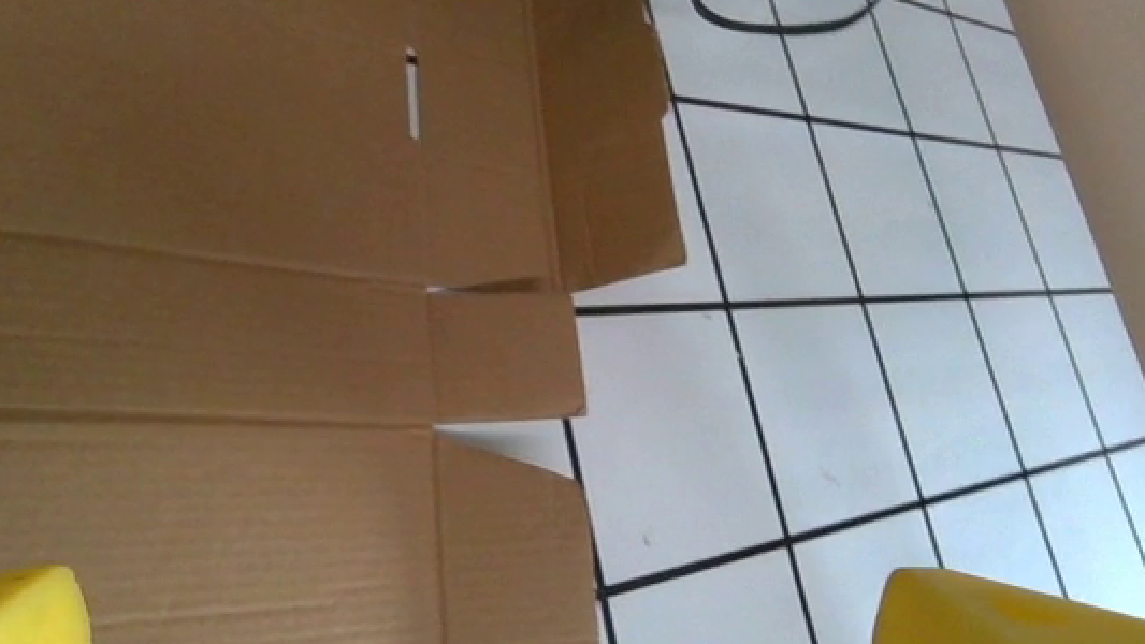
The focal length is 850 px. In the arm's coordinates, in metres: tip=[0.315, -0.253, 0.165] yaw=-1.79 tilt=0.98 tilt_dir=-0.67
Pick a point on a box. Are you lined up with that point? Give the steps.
Box: at (205, 181)
Going straight down, the gripper lands at: (147, 625)
Gap right in the image: about -0.001 m
Gap up in the image: about 0.128 m
Image right, in the arm's axes = (cos(yaw), sin(yaw)) = (cos(-1.79), sin(-1.79)) = (-0.217, -0.976)
Image up, in the arm's axes = (-sin(yaw), cos(yaw)) = (0.976, -0.217)
Move = gap right * image right + gap up * image up = -0.001 * (-0.217, -0.976) + 0.128 * (0.976, -0.217) = (0.125, -0.027) m
Goal = tip + move = (0.315, -0.253) + (0.125, -0.027) = (0.440, -0.280) m
Length of the move = sqrt(0.125^2 + (-0.027)^2) = 0.128 m
Lined up (within 0.02 m)? 0.128 >= 0.02, so no
